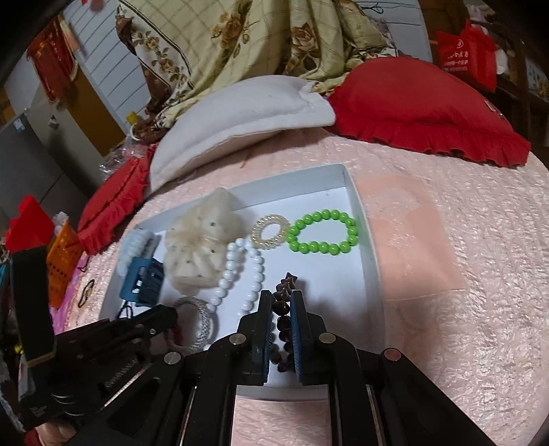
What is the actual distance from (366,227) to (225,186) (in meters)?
0.231

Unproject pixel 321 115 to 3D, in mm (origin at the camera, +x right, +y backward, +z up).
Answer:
(63, -251, 179)

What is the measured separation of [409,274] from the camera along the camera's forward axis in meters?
0.143

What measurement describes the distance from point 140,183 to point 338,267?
16.55 inches

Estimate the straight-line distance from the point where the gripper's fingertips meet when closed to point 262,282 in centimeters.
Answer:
6.3

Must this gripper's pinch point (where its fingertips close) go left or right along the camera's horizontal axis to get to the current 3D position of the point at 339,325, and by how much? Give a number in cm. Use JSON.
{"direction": "right", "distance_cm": 4.6}

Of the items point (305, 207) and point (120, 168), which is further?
point (120, 168)

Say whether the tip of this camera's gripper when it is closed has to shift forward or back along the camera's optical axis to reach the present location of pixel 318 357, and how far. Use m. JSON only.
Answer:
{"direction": "back", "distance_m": 0.057}

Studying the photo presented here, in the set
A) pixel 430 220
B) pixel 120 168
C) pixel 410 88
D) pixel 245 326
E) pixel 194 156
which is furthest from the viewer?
pixel 120 168

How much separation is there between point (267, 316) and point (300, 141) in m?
0.308

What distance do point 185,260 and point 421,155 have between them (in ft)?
1.023

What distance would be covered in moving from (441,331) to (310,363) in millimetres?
116

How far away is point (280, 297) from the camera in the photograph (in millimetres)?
132

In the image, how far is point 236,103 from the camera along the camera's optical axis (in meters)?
0.291

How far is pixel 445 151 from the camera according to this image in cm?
19.0

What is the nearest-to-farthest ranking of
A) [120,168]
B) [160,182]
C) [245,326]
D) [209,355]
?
[209,355], [245,326], [160,182], [120,168]

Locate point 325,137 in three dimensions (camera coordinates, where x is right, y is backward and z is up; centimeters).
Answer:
(7.5, -28.8, 16.2)

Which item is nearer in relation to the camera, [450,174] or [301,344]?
[301,344]

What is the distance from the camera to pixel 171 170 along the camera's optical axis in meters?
0.354

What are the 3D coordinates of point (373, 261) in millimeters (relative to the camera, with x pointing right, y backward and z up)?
(67, -135, -12)

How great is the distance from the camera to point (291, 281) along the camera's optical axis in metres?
0.153

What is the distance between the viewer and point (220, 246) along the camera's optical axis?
201mm

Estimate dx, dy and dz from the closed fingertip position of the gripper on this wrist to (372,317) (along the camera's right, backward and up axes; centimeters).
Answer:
(6.6, -0.3, -1.6)

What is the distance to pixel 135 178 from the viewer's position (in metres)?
0.374

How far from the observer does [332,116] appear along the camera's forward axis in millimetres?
248

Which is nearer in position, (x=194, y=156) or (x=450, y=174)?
(x=450, y=174)

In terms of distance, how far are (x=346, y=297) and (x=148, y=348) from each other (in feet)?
0.515
